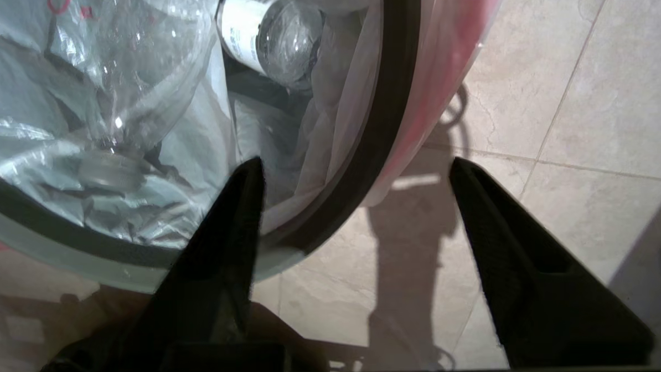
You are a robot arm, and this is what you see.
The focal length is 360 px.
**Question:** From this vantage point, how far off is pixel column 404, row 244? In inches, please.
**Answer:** Roughly 20.4 inches from the viewpoint.

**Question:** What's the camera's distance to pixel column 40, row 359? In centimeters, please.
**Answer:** 72.0 centimeters or so.

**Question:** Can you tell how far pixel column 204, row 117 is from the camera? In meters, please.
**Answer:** 0.229 meters from the camera.

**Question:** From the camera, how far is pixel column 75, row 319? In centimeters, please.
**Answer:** Around 65.6 centimeters.

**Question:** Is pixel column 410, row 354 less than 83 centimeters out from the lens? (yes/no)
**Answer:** yes

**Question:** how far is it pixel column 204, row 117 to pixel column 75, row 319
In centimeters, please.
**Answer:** Estimated: 64.5 centimeters.

